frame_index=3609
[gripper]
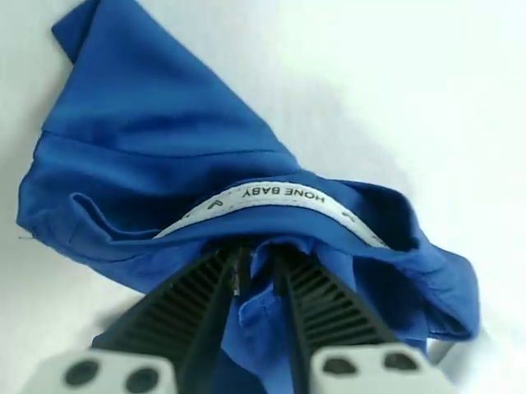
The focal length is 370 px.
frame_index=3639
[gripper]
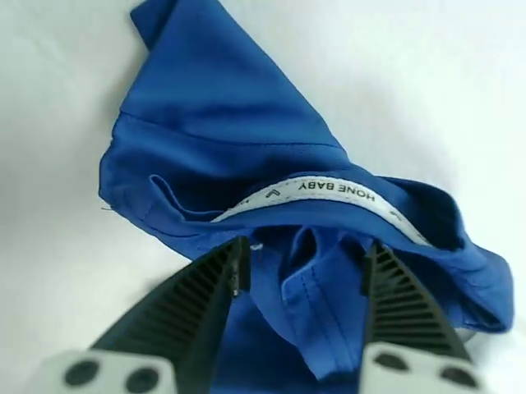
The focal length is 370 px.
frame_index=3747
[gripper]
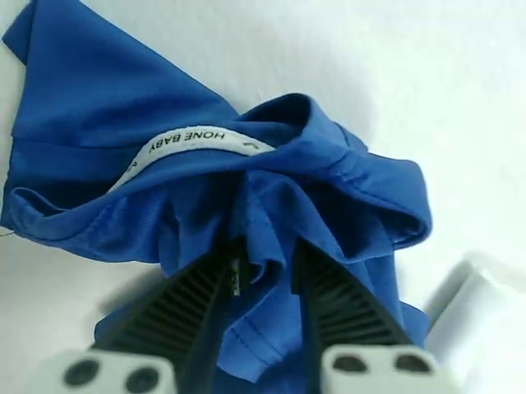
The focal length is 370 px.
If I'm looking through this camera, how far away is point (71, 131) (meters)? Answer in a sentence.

I'd say 0.151 m.

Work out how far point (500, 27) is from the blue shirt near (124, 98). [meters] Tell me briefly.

0.165 m

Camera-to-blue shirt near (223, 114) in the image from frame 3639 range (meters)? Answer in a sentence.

I'd say 0.159 m.

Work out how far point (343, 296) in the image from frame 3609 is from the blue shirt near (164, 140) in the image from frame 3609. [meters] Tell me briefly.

Estimated: 0.092 m.

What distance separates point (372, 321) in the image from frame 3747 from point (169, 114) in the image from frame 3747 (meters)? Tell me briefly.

Best guess: 0.114 m.

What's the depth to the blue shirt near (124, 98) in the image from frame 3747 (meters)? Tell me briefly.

0.150 m.

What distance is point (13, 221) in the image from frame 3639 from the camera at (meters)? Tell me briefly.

Looks like 0.175 m.

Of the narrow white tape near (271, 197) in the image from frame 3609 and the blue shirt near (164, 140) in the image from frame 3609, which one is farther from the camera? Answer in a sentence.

The blue shirt is more distant.

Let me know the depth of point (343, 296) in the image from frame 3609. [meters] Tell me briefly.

Estimated at 0.101 m.

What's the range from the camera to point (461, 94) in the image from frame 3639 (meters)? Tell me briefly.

0.177 m from the camera.

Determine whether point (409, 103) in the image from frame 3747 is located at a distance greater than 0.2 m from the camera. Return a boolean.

false

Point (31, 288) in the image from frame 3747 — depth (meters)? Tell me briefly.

Somewhere near 0.182 m.

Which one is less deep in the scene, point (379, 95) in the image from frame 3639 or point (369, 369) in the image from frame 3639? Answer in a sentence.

Point (369, 369) in the image from frame 3639 is nearer.

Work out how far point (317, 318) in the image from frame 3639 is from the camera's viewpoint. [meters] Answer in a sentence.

I'd say 0.159 m.

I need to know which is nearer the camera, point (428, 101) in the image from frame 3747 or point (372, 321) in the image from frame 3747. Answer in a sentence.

Point (372, 321) in the image from frame 3747 is the nearer one.

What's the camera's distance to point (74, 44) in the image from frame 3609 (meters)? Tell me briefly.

0.147 m or so.

